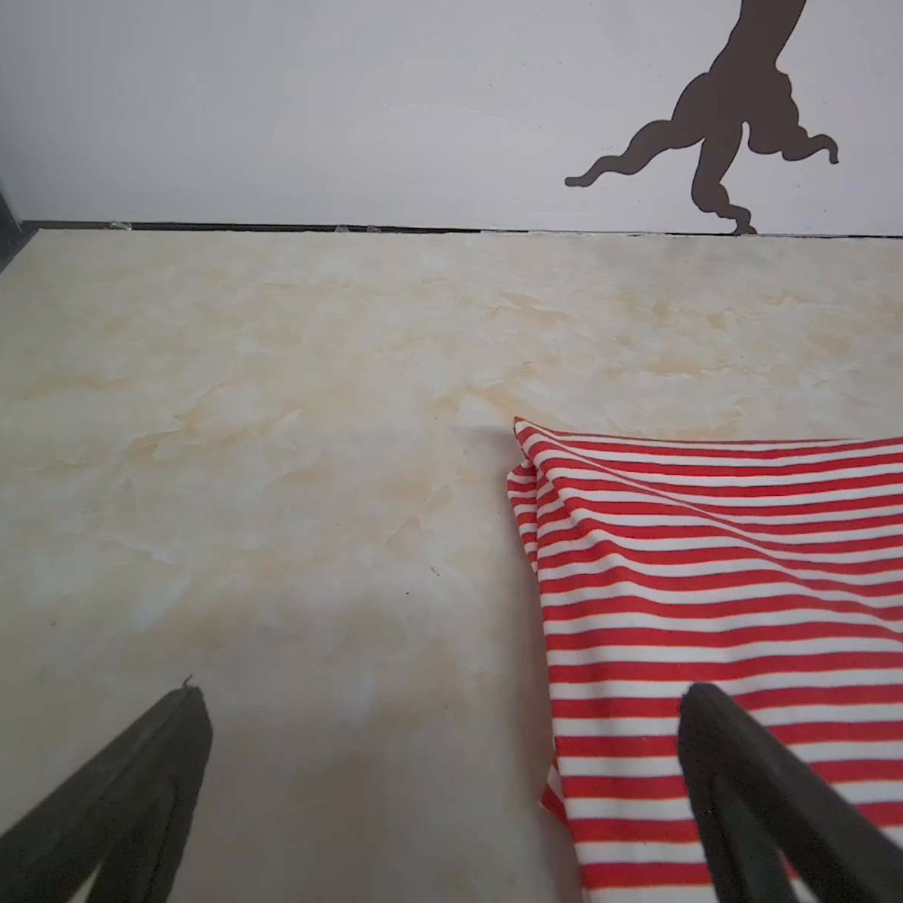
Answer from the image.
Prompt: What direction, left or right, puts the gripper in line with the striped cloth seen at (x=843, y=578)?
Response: right

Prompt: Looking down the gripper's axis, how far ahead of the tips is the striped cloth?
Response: 10 centimeters

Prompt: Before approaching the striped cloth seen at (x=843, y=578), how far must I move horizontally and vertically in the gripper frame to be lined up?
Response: 17 centimeters to the right and 5 centimeters down

